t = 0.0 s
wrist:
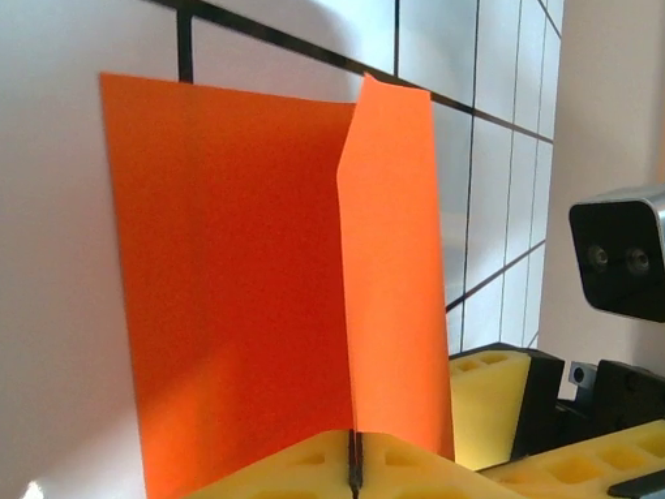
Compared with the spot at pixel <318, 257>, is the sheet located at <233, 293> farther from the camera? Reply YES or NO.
NO
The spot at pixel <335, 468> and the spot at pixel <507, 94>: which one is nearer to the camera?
The spot at pixel <335, 468>
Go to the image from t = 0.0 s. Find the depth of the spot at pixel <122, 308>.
9.5 centimetres
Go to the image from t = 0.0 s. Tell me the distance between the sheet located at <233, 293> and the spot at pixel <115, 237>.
3.3 centimetres
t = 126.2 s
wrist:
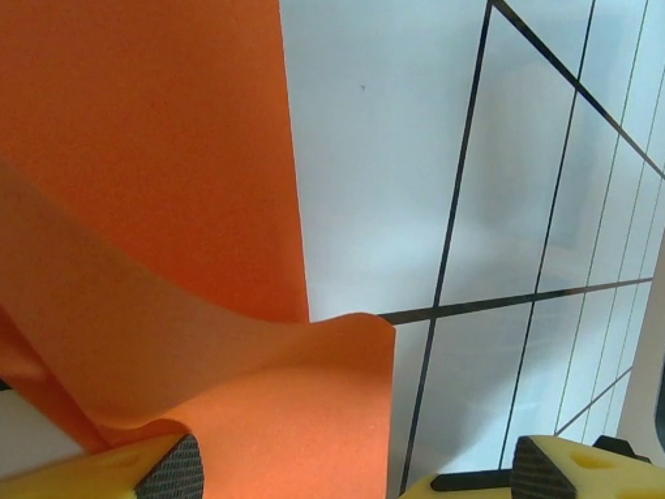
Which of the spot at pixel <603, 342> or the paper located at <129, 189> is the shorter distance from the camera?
The paper located at <129, 189>
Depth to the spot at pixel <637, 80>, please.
32.3 centimetres
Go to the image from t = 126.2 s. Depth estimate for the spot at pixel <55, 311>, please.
7.5 centimetres
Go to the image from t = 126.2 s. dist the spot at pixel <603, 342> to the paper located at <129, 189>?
41.2 centimetres
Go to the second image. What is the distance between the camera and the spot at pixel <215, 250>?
9.4 centimetres
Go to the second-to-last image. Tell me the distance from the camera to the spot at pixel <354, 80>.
16.0 centimetres
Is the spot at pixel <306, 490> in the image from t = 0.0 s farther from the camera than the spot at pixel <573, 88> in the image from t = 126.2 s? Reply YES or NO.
NO
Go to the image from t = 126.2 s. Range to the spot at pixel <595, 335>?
37.3 centimetres
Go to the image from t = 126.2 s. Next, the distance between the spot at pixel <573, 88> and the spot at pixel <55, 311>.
23.1 centimetres
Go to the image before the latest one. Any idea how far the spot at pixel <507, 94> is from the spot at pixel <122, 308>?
30.6 centimetres
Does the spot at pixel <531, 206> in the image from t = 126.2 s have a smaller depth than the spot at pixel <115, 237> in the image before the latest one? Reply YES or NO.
NO
